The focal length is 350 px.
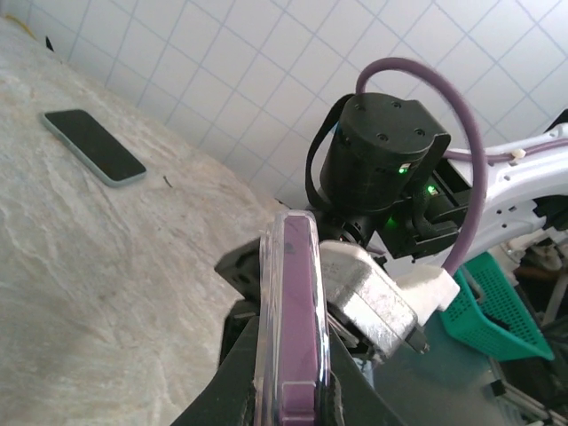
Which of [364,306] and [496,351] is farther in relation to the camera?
[496,351]

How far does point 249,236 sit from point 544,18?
0.606 m

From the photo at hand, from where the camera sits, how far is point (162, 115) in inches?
28.38

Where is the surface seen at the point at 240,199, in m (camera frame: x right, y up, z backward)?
(-0.080, 0.029, -0.650)

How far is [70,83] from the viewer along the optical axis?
1.890ft

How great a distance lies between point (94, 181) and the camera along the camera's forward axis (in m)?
0.473

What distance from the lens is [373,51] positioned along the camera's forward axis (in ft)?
2.024

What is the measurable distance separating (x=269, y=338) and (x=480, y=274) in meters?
1.096

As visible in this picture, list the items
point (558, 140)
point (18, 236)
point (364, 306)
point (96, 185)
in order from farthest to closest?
point (96, 185), point (18, 236), point (558, 140), point (364, 306)

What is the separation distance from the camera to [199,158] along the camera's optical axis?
0.658 m

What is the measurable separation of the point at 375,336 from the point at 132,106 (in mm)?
640

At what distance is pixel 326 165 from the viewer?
23.1 centimetres

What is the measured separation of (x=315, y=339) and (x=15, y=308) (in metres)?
0.363

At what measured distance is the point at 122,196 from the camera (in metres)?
0.486

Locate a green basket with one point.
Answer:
(492,306)

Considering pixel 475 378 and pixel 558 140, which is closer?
pixel 558 140

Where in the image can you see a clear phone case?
[268,301]

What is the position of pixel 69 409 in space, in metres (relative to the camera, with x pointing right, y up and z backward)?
(-0.184, -0.168, -0.297)

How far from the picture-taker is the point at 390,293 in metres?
0.149
